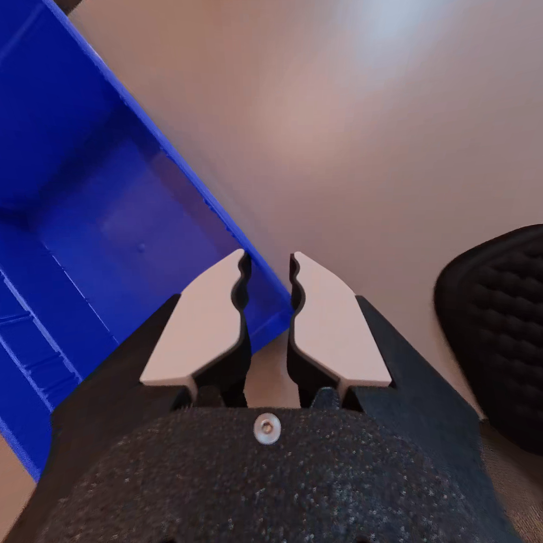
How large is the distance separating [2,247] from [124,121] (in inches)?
6.80

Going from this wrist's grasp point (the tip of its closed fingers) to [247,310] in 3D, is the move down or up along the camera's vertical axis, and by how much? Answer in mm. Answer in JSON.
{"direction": "down", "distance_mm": 49}

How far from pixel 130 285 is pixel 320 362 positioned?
0.247 meters

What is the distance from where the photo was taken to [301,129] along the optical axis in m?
0.213

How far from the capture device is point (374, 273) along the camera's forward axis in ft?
0.693

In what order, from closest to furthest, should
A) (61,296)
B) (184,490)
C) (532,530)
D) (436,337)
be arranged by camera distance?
(184,490) < (436,337) < (61,296) < (532,530)

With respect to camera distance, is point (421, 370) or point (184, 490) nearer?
point (184, 490)

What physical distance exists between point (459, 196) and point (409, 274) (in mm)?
78

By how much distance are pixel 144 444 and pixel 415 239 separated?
9.06 inches

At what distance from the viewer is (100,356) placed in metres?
0.235

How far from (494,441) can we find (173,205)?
1.324 feet

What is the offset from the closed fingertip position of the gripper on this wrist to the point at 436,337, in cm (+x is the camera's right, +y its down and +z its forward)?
(15.1, 6.9, 6.3)

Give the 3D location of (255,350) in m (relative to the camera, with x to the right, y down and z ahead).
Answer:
(-0.013, 0.063, 0.182)

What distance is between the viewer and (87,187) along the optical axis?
248 mm

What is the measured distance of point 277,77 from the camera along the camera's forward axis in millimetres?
213

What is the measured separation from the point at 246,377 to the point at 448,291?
0.667ft

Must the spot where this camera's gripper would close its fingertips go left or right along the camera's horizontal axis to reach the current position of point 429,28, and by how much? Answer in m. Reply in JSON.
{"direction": "right", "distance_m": 0.134}

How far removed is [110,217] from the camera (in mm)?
247

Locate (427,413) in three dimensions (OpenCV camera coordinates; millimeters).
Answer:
(38, 35, 56)

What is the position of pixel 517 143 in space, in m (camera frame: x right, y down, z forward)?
(0.203, -0.105, 0.188)

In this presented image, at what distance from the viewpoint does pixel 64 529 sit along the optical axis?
1.44 inches

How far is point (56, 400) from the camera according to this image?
0.189 metres

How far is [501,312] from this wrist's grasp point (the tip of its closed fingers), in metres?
0.191

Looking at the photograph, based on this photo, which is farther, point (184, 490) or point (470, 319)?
point (470, 319)

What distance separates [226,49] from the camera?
21.9cm

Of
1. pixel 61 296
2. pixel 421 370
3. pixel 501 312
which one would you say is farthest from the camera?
pixel 61 296

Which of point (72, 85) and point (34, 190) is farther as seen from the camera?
point (34, 190)
